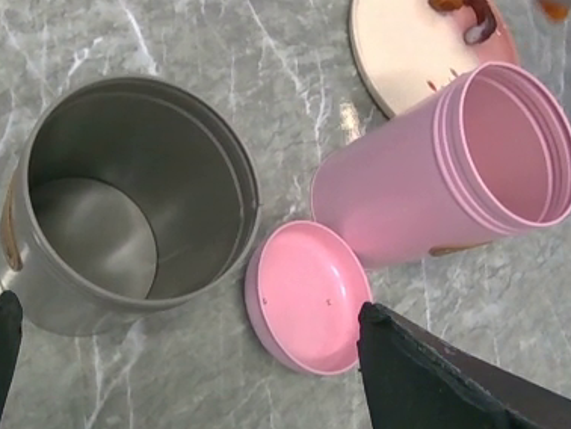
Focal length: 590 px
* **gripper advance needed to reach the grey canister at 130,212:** 0.194 m
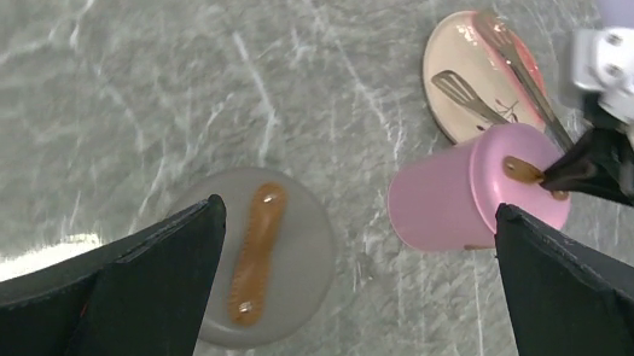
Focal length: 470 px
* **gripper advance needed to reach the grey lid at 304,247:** 0.058 m
